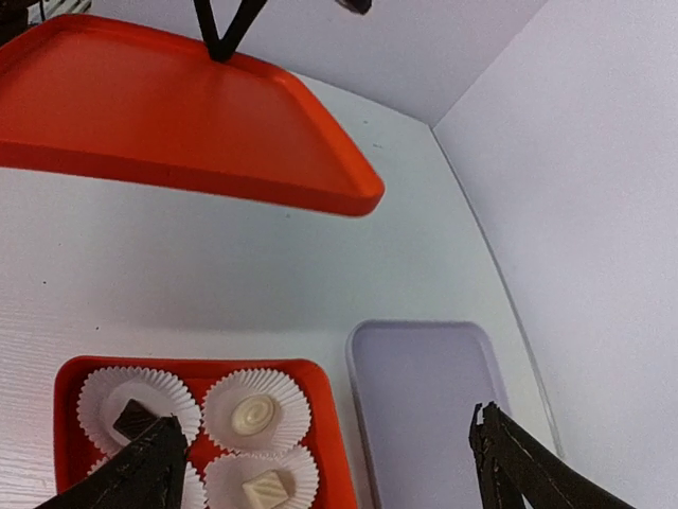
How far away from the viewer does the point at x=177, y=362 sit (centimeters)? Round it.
21 cm
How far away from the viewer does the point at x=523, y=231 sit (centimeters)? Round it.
58 cm
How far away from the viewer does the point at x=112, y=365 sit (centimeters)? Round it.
20 cm
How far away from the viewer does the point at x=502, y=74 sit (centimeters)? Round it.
64 cm
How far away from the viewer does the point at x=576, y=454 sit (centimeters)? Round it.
42 cm
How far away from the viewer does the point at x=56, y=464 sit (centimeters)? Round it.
13 cm
